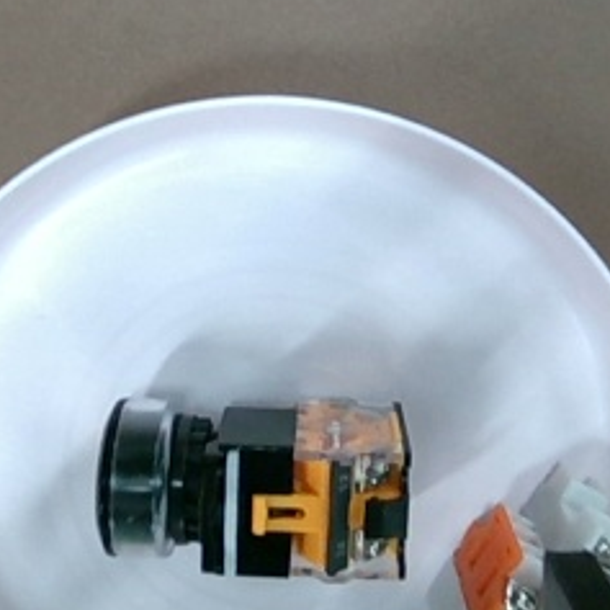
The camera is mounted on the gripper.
In the wrist camera image, which vertical direction is the small pale plate at (261,245) from the orange switch? Reply with down or up.
Answer:
up
Is a gripper opening of 7 cm too small to fit around the orange switch?
Answer:
no
